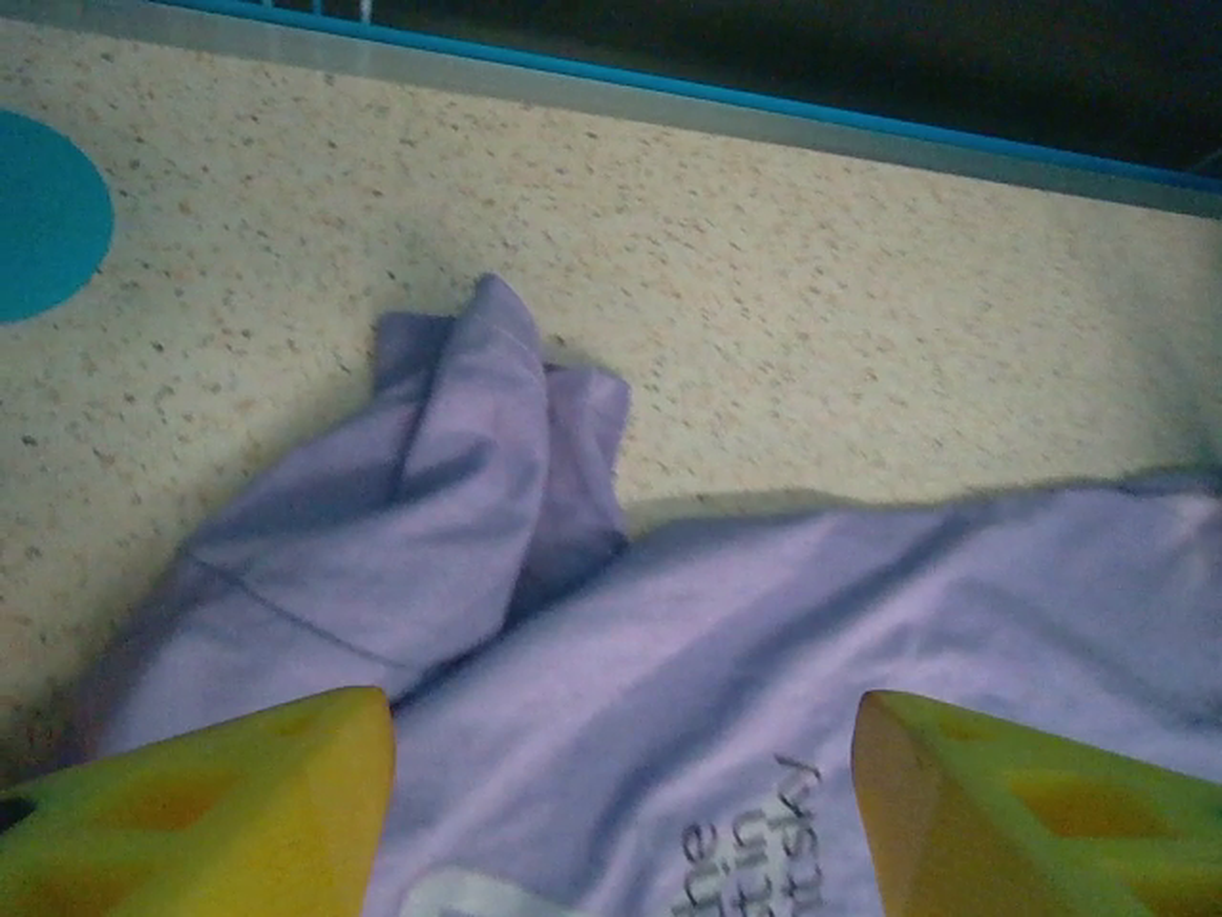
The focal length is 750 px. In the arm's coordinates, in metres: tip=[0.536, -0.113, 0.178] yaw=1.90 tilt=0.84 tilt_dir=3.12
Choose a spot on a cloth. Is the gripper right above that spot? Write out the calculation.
Cloth: pixel (625, 715)
Where the gripper would land: (451, 706)
Gap right in the picture ~ 0.062 m
Gap up in the picture ~ -0.003 m
Picture right, in the arm's axes = (cos(yaw), sin(yaw)) = (cos(1.90), sin(1.90)) = (-0.323, 0.946)
Picture up, in the arm's axes = (-sin(yaw), cos(yaw)) = (-0.946, -0.323)
Move = gap right * picture right + gap up * picture up = 0.062 * (-0.323, 0.946) + (-0.003) * (-0.946, -0.323) = (-0.017, 0.060) m
Goal = tip + move = (0.536, -0.113) + (-0.017, 0.060) = (0.519, -0.053) m
Length of the move = sqrt((-0.017)**2 + 0.060**2) = 0.062 m
Lined up (within 0.02 m)? 0.062 >= 0.02, so no
